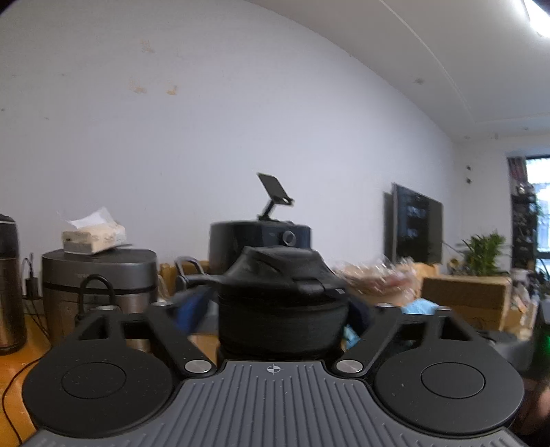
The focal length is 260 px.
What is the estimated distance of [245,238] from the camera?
0.594 metres

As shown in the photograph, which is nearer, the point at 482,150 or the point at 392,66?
the point at 392,66

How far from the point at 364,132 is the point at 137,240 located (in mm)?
1432

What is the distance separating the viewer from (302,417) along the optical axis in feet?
0.148

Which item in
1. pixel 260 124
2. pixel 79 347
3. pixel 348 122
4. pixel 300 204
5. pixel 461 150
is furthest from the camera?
pixel 461 150

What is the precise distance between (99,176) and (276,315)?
92.0cm

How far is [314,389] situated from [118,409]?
4.8 cm

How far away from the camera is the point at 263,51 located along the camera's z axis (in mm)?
1096

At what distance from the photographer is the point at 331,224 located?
1.331 metres

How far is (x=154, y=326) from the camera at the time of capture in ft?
0.259

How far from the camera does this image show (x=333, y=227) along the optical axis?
1335 millimetres

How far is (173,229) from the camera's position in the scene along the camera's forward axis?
0.897 meters

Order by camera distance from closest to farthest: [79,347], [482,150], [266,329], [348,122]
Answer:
[79,347]
[266,329]
[348,122]
[482,150]

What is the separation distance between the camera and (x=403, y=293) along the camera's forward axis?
66.7 centimetres

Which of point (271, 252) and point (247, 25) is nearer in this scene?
point (271, 252)

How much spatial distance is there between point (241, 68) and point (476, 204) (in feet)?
10.280

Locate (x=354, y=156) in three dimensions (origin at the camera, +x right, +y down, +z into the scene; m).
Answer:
(0.476, -0.453, 1.434)

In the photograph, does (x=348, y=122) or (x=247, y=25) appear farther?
(x=348, y=122)

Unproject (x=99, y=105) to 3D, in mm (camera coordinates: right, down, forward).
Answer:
(-664, -479, 710)

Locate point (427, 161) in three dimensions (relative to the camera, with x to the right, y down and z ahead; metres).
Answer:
(1.441, -0.670, 2.040)

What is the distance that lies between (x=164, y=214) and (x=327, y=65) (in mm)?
1309

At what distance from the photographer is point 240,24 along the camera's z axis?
1.014 m

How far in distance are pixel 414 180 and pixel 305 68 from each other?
1.260 m
